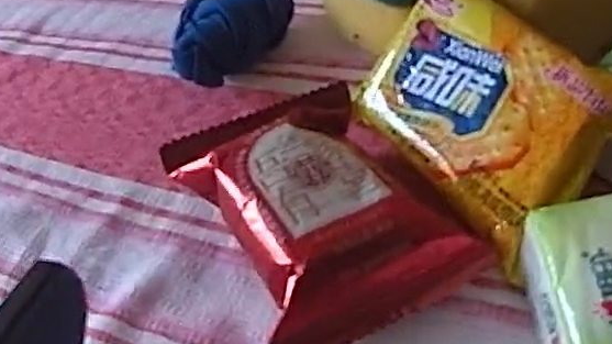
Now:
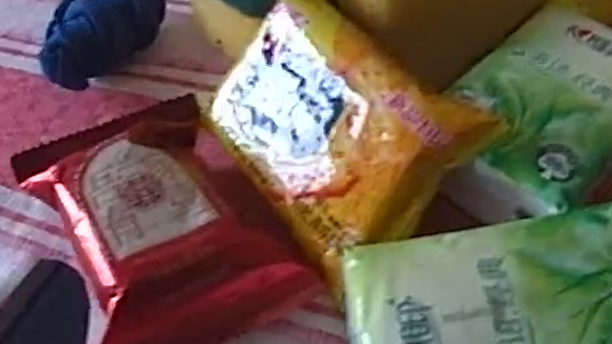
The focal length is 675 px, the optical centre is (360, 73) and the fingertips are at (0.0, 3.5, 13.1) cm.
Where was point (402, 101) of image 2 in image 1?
[566, 74]
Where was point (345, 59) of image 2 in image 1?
[504, 38]
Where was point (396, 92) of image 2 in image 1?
[558, 66]
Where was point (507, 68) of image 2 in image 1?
out of view
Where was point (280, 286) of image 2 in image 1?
[452, 260]
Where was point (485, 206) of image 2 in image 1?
out of view
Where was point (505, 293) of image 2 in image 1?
out of view
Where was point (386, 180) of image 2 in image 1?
[555, 149]
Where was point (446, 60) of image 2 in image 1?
[589, 41]
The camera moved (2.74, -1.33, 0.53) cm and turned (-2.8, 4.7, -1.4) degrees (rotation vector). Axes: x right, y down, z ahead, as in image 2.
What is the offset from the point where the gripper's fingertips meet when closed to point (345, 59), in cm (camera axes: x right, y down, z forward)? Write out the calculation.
In image 1: (504, 38)
Lens distortion: small
Corrected for the turn = (504, 38) rotated by (2.8, -4.7, 1.4) degrees = (449, 8)
Parallax in x = 449 - 345 = 104 px
Pixels from centre = 449 - 360 = 89 px
Depth = (focal length * move right - pixels from centre * move ahead) / parallax = (675 * 2.74 - 89 * 0.53) / 104 = (1849.5 - 47.17) / 104 = 1802.33 / 104 = 17.3 cm
Right of the camera = (x - centre x) * depth / focal length = (345 - 360) * 17.3 / 675 = -0.4 cm
Down from the camera = (y - centre y) * depth / focal length = (59 - 73) * 17.3 / 675 = -0.4 cm
Offset = (right, down, depth) - fingertips = (-0.4, -0.4, 17.3) - (0.0, 3.5, 13.1) = (-0.4, -3.9, 4.2) cm
Between the fingers? no
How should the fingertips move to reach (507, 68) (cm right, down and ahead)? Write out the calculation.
In image 1: out of view, so can't triangulate
Depth: about 18.2 cm
Right of the camera = (x - centre x) * depth / focal length = (507 - 360) * 18.2 / 675 = 4.0 cm
Down from the camera = (y - centre y) * depth / focal length = (68 - 73) * 18.2 / 675 = -0.1 cm
Offset = (right, down, depth) - fingertips = (4.0, -0.1, 18.2) - (0.0, 3.5, 13.1) = (4.0, -3.6, 5.1) cm
Between the fingers? no
